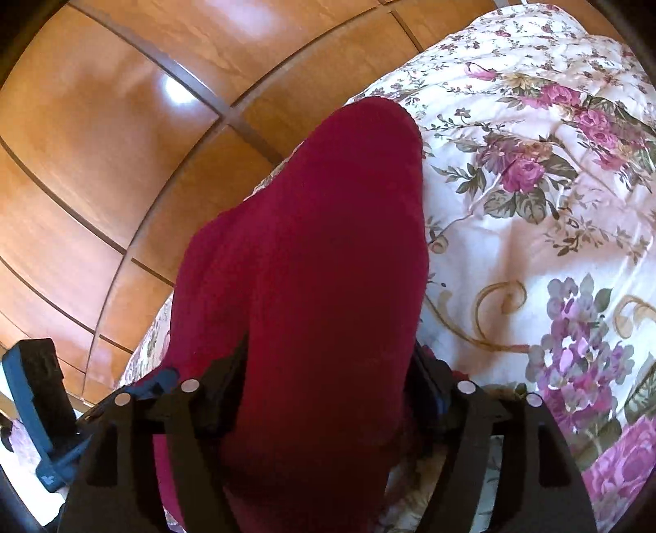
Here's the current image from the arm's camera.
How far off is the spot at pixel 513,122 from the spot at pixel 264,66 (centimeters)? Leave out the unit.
41.5

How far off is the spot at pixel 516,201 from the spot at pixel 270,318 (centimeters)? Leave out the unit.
13.7

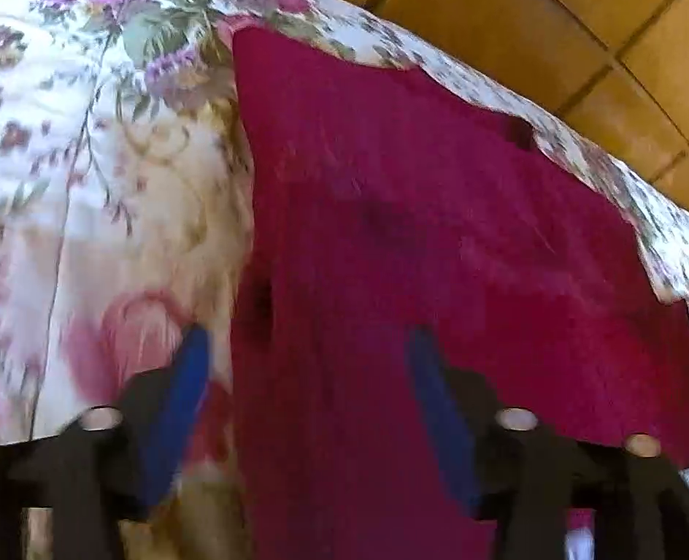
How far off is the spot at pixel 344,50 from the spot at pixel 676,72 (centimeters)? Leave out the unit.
66.9

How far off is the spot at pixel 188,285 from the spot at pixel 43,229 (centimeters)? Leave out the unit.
6.4

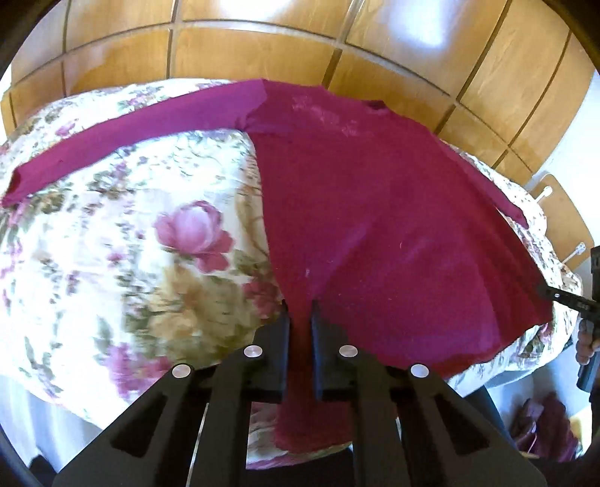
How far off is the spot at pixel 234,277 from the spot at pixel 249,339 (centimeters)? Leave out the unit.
4.6

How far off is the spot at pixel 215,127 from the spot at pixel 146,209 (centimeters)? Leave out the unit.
16.4

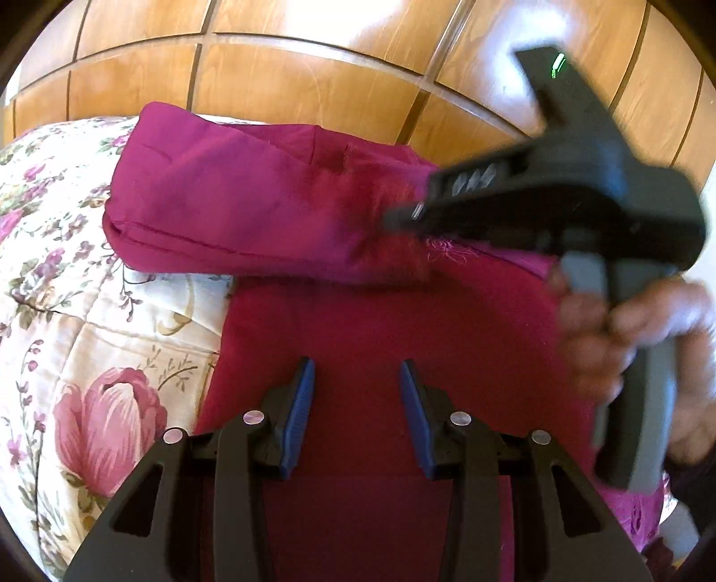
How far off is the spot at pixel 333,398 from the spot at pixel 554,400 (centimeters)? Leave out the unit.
14.5

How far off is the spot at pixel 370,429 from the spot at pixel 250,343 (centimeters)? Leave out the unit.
6.3

